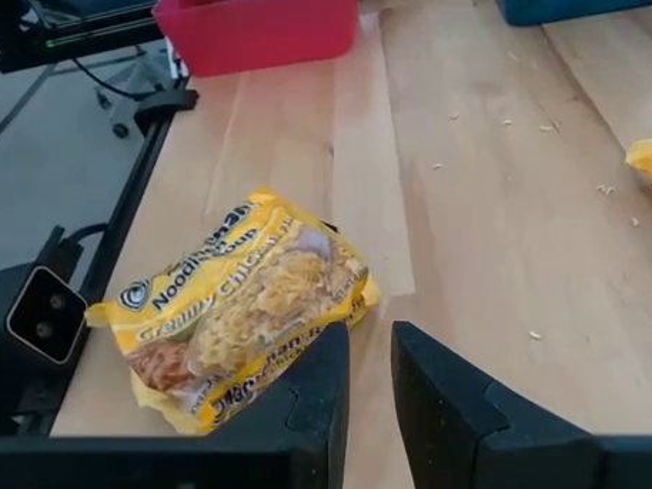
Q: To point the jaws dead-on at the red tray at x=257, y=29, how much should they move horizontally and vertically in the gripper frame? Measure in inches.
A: left by 3.1 inches, then up by 4.2 inches
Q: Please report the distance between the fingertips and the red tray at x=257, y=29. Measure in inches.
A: 15.5 inches
